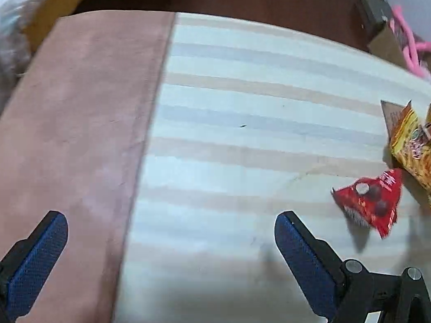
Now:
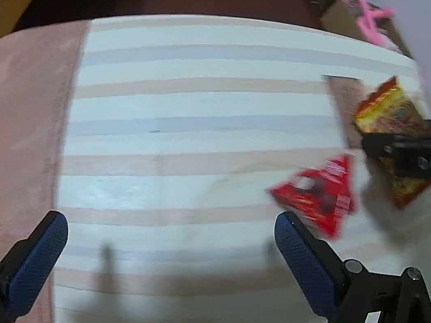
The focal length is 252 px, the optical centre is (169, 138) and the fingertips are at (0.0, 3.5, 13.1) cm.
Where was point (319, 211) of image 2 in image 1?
[374, 214]
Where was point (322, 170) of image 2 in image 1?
[377, 178]
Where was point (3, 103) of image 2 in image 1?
[83, 76]
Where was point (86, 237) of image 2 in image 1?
[170, 216]
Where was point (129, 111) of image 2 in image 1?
[217, 103]
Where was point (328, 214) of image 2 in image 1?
[383, 217]
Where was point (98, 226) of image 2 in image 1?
[183, 207]
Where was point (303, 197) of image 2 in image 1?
[361, 200]
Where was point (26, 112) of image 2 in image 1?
[110, 88]
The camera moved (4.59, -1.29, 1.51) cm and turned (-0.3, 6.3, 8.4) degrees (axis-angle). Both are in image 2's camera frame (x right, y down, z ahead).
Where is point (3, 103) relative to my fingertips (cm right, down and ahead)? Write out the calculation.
In image 1: (83, 76)
Lens distortion: too large to triangulate
Estimated depth ≈ 21.0 cm
Right of the camera ≈ -16.6 cm
Down from the camera ≈ -3.5 cm
Offset = (right, down, depth) − fingertips = (-16.6, -3.5, 21.0) − (0.0, 3.5, 13.1) = (-16.6, -7.0, 7.9) cm
Would closing now pinch that exact spot? no
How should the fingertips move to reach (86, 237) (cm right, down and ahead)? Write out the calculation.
In image 1: (170, 216)
Lens distortion: too large to triangulate
Estimated depth ≈ 15.9 cm
Right of the camera ≈ -5.8 cm
Down from the camera ≈ 6.8 cm
Offset = (right, down, depth) − fingertips = (-5.8, 6.8, 15.9) − (0.0, 3.5, 13.1) = (-5.8, 3.3, 2.8) cm
Would closing now pinch that exact spot? no
